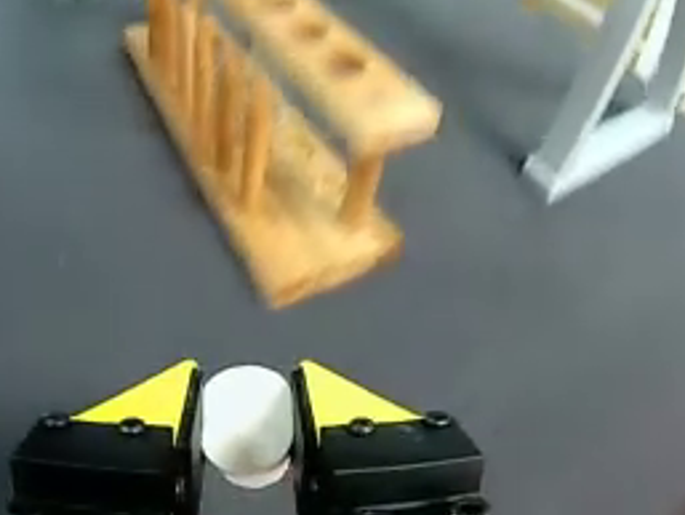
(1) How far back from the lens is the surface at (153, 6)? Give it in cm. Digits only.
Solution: 29.5
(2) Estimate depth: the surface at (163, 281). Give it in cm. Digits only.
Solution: 24.2
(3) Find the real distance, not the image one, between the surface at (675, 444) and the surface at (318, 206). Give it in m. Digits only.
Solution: 0.210
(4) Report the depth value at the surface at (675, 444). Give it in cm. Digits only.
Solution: 22.0
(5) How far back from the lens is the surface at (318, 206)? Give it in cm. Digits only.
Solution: 26.6
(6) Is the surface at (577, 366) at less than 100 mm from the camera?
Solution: No
